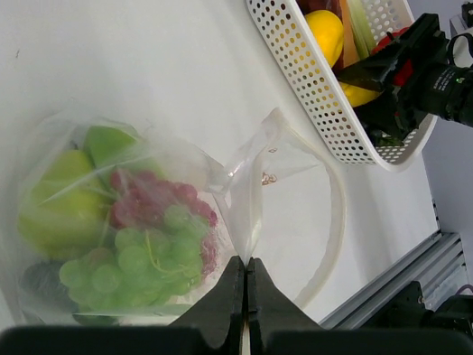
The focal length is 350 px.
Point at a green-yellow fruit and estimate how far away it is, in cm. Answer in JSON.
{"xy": [64, 210], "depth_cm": 27.7}
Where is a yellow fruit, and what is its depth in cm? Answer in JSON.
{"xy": [327, 27], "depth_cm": 41.2}
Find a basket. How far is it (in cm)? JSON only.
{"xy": [281, 23], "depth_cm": 41.6}
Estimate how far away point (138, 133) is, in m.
0.359
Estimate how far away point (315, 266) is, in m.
0.505
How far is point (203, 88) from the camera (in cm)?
40.8
